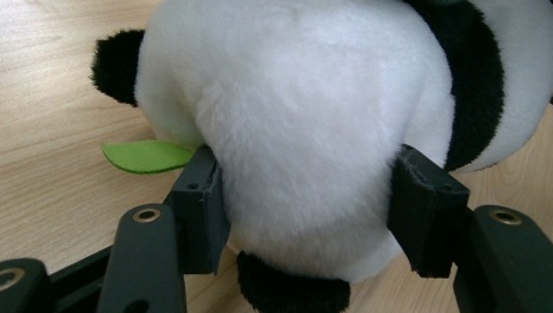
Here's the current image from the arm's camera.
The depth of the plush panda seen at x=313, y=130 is 7.7 cm.
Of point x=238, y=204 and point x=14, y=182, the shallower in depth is point x=238, y=204.
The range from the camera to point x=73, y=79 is 17.1 cm.
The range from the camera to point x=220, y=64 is 8.2 cm.
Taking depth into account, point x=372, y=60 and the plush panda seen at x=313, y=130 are 2.6 cm apart.
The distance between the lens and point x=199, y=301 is 12.7 cm.
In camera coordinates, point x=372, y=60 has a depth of 8.2 cm.
